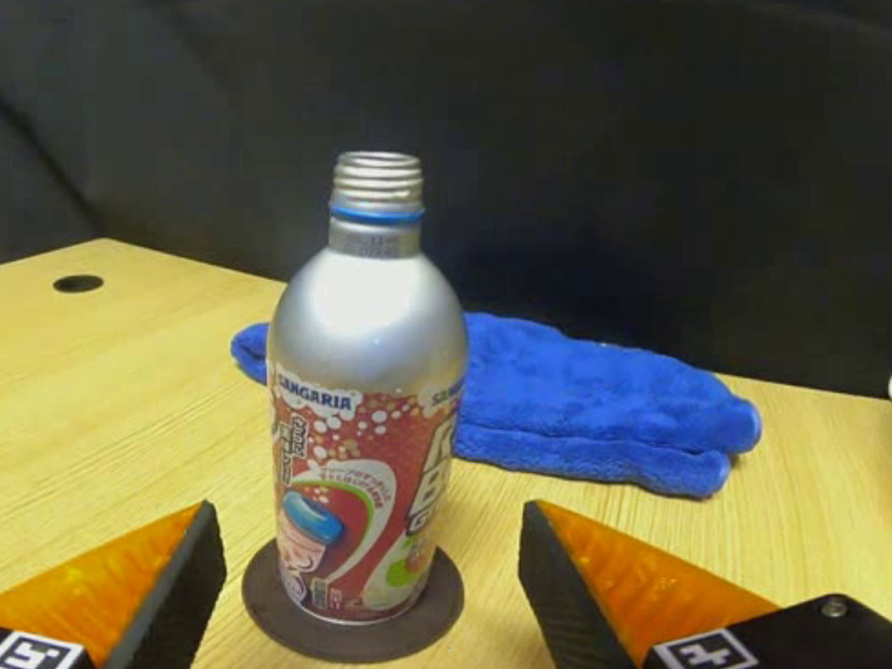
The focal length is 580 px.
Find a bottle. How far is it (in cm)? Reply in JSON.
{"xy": [364, 377], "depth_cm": 14.1}
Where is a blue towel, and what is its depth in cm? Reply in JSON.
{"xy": [574, 410], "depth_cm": 31.3}
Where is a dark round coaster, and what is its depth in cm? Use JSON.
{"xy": [348, 642], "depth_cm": 17.7}
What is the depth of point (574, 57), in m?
0.343
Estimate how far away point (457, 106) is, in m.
0.403
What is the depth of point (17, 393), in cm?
34.2
